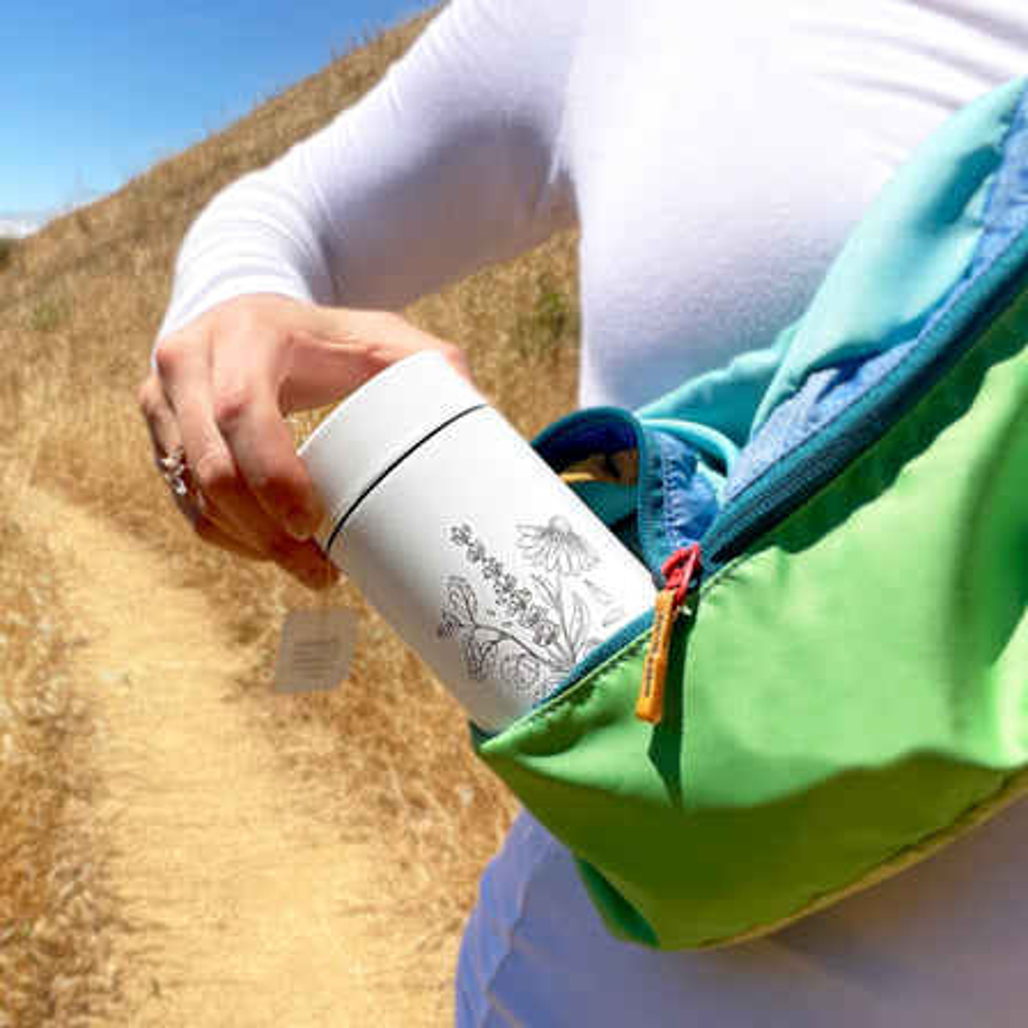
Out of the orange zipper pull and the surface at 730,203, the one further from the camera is the surface at 730,203.
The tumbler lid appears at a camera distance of 52.1 cm.
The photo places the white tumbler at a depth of 51.6 cm.
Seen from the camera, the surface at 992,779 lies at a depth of 46.3 cm.
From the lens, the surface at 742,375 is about 56.1 cm away.
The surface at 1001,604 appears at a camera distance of 47.2 cm.
